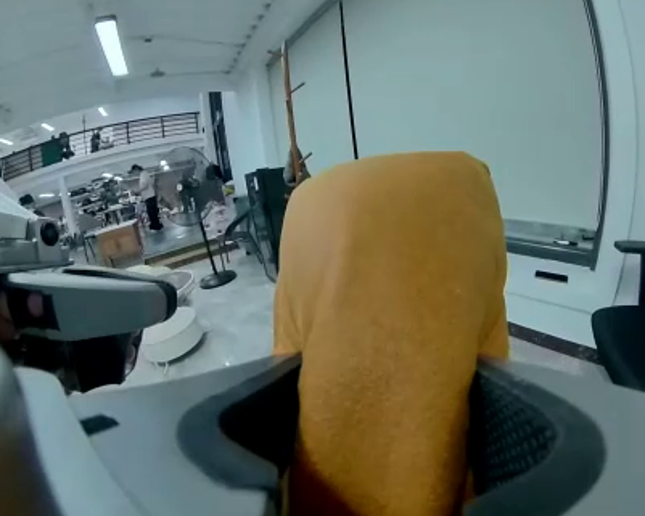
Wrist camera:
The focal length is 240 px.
[INFO] the spot at pixel (174, 92) camera distance (feet): 10.7
[INFO] the spot at pixel (406, 118) depth value (feet): 4.4
[INFO] the spot at pixel (402, 44) z distance from camera (feet): 3.8
[INFO] camera range to the spot at pixel (467, 148) (feet): 3.5
[INFO] closest between the spot at pixel (549, 82) and the spot at pixel (203, 288): spot at pixel (549, 82)
[INFO] lens-to-spot at pixel (225, 288) distance (feet): 7.9
